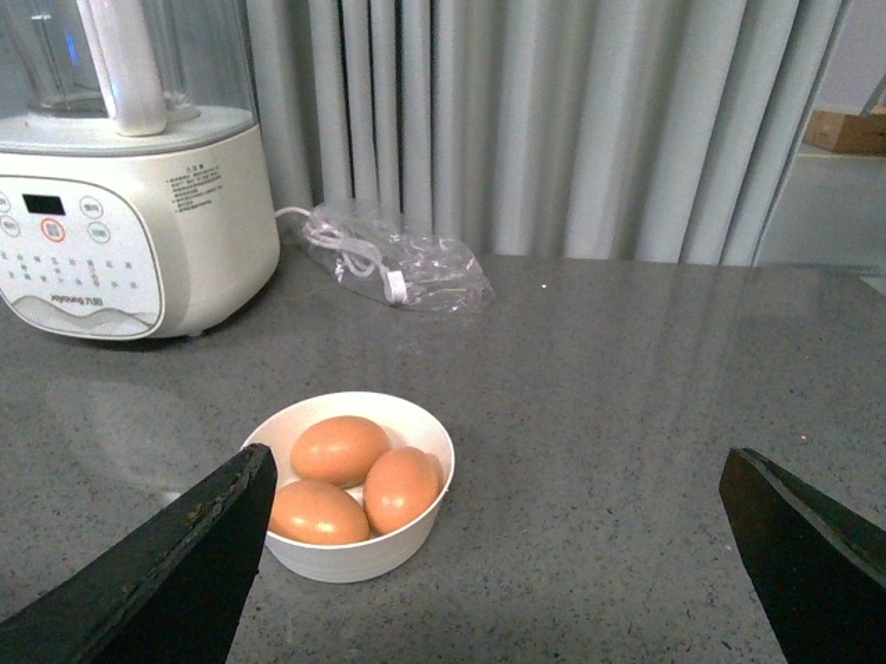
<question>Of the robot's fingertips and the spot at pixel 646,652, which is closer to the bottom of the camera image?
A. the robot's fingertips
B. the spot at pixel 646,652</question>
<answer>B. the spot at pixel 646,652</answer>
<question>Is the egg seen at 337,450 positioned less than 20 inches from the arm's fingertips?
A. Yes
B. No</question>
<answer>A. Yes</answer>
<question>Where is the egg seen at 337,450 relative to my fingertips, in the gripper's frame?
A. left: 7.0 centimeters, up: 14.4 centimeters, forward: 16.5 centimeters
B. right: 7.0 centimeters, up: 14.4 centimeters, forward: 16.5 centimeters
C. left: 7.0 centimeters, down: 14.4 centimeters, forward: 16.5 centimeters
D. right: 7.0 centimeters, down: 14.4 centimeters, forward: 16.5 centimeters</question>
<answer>C. left: 7.0 centimeters, down: 14.4 centimeters, forward: 16.5 centimeters</answer>
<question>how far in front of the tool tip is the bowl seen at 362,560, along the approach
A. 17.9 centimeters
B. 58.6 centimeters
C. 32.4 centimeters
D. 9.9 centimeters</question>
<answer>D. 9.9 centimeters</answer>
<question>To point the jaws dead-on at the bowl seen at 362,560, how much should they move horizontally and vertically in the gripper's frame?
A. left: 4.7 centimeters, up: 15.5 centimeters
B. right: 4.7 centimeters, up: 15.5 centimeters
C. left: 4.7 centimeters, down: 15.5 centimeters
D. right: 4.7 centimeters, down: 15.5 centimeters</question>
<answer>C. left: 4.7 centimeters, down: 15.5 centimeters</answer>
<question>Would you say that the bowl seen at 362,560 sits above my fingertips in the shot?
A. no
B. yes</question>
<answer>A. no</answer>
